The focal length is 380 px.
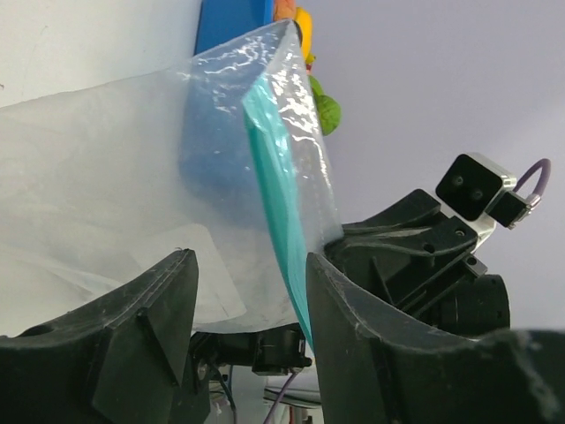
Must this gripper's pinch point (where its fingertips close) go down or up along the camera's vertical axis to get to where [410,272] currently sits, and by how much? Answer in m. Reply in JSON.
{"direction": "down", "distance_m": 0.022}

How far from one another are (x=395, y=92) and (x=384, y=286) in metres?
0.639

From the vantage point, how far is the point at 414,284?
261 millimetres

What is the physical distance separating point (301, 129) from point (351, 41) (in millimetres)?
704

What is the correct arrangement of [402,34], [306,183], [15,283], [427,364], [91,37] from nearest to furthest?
1. [427,364]
2. [306,183]
3. [15,283]
4. [91,37]
5. [402,34]

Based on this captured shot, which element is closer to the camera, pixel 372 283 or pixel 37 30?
pixel 372 283

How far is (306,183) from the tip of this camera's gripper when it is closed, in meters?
0.052

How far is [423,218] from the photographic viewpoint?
0.915ft

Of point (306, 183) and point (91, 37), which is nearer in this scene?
point (306, 183)

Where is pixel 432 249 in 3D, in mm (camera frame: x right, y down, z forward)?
(97, 24, 254)

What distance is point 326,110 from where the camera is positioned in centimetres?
70.3

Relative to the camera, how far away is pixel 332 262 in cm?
21.2

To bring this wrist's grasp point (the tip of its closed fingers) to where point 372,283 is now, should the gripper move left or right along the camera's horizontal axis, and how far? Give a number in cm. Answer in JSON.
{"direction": "right", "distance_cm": 7.0}

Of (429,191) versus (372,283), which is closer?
(372,283)

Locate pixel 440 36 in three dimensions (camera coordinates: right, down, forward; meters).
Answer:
(0.307, -0.343, 0.765)

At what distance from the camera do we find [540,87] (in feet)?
2.481

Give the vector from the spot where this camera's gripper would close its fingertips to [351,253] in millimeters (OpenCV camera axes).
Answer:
(51, 5, 68)

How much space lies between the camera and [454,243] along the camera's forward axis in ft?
0.850

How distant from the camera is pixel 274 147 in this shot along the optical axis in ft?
0.493

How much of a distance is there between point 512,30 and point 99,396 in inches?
35.75

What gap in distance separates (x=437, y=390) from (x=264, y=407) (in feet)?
3.166

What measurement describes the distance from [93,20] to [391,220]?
33.2 centimetres

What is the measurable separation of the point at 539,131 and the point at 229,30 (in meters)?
0.627

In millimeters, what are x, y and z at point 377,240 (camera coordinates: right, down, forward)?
(56, 17, 231)

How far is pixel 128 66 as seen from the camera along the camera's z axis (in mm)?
411

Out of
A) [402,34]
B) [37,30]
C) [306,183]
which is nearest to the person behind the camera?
[306,183]

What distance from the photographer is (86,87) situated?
34.8 centimetres
